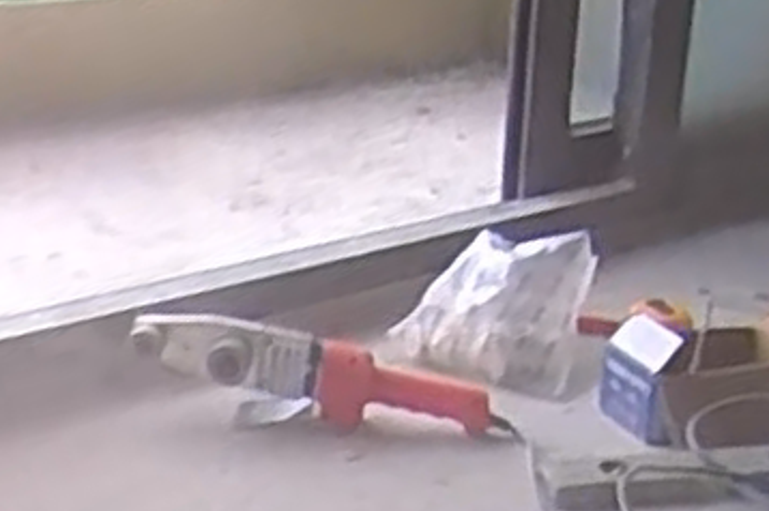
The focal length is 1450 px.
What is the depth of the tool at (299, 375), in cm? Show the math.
Edge pixels: (130, 336), (509, 425)
Physical span parallel to the image plane ≈ 36.3 cm
Span in the image = √((509 − 130)² + (425 − 336)²) = 389 px
Depth = focal length × physical span / span in the image = 1450 × 36.3 / 389 = 135.3 cm
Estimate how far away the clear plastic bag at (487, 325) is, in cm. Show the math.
Edge pixels: (376, 346), (577, 346)
Physical span parallel to the image plane ≈ 20.6 cm
Span in the image = 577 − 376 = 201 px
Depth = focal length × physical span / span in the image = 1450 × 20.6 / 201 = 148.6 cm
